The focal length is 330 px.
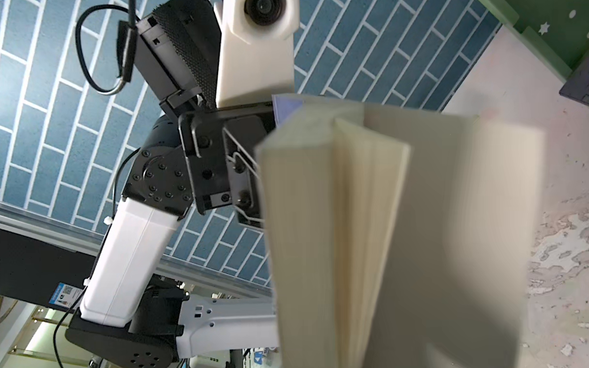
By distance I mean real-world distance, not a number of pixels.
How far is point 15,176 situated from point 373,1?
0.724m

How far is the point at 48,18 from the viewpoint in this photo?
0.531 meters

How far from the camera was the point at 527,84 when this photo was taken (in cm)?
48.4

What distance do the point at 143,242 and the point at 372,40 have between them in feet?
1.689

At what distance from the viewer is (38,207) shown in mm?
669

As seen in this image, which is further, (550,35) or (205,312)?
(205,312)

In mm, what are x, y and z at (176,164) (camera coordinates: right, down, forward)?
(-91, -14, 260)

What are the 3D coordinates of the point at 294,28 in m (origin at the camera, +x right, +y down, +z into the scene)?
(0.001, -0.069, 0.158)

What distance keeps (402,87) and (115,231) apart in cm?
57.1

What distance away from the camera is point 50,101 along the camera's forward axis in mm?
585

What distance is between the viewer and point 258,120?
164mm

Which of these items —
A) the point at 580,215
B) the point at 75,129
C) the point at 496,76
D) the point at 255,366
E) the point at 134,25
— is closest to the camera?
the point at 134,25

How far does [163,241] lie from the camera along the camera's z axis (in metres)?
0.314

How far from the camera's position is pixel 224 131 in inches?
6.45

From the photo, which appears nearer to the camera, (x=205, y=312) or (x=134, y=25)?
(x=134, y=25)

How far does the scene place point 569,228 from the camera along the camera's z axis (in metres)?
0.362

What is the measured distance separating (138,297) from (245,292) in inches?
19.30

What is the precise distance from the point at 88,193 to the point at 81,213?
4.8 cm

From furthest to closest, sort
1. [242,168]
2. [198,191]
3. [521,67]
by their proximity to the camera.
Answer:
[521,67]
[198,191]
[242,168]

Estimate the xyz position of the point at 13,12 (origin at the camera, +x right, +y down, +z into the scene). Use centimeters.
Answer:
(-42.4, -24.3, 52.2)

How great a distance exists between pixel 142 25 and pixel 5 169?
1.963 feet

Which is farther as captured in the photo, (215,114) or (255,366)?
(255,366)

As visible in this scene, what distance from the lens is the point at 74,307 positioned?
0.346 meters
